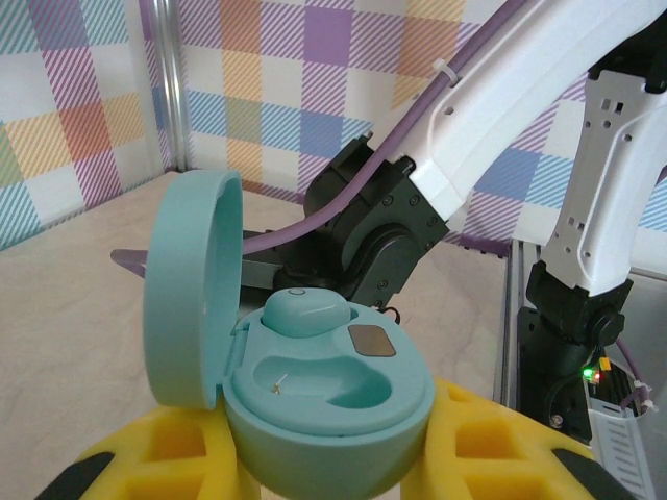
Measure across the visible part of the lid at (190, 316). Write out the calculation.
Actual size: about 3.6 cm
Opposite edges: (184, 406), (200, 171)
Size in pixels = sqrt((200 - 184)^2 + (406 - 171)^2) = 236 px
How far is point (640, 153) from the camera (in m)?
0.30
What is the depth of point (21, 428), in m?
0.38
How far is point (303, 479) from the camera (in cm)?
6.1
